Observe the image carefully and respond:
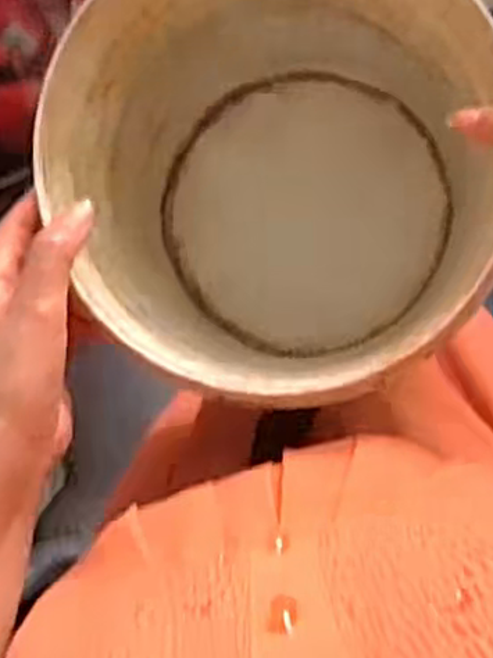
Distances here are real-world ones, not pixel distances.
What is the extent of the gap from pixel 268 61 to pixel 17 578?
365 mm

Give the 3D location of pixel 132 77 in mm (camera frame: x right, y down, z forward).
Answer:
(-68, -151, 525)

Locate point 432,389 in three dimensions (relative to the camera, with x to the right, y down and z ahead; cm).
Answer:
(13.2, 4.2, 62.7)

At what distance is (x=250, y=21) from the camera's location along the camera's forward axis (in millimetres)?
576

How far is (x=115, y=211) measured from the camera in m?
0.57

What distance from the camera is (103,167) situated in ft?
1.76

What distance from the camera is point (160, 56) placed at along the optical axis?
1.754ft

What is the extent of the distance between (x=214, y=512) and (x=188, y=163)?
29.3cm

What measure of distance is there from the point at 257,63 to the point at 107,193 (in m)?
0.15

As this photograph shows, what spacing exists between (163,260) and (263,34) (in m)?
0.17

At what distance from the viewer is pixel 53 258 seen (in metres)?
0.42

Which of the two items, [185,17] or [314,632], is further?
[185,17]

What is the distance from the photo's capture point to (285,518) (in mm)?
391

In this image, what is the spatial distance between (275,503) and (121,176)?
25.2 cm

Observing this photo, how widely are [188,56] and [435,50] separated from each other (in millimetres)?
164

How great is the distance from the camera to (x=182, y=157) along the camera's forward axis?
0.62 meters

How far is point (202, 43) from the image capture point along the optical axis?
566mm

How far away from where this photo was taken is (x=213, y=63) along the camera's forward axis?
0.59m

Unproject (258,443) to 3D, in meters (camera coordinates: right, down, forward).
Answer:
(0.008, 0.063, 0.513)
